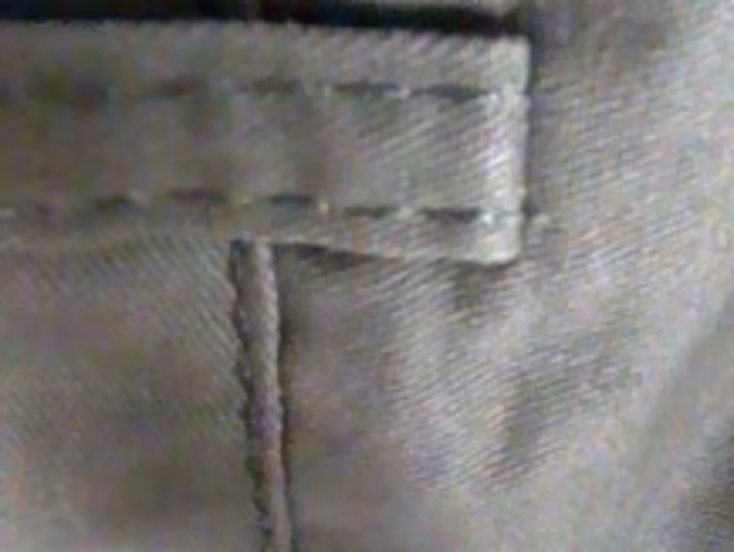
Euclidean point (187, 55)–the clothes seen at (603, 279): 0.036 meters
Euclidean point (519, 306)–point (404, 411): 0.013 meters
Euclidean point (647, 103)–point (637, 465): 0.035 meters
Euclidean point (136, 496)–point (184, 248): 0.024 meters
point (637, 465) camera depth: 0.098 meters
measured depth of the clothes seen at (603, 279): 0.089 meters
